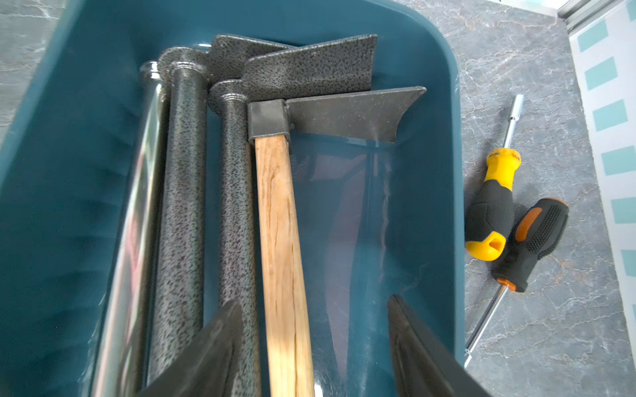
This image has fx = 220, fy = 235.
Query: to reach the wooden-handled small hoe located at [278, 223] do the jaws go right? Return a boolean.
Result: false
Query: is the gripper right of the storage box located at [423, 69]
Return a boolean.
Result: false
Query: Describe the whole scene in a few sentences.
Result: A deep blue plastic bin holds several long-handled tools with flat metal blades, lined up side by side. Two screwdriver-like hand tools lie to the right of the bin on a grey, marbled surface. Two dark gripper fingers reach in from the bottom of the view.
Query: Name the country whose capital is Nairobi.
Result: Kenya
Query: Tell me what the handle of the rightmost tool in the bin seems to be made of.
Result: Light-coloured wood
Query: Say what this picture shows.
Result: It shows a gripper over a blue bin of bladed, long-handled tools, with two smaller hand tools lying beside it.
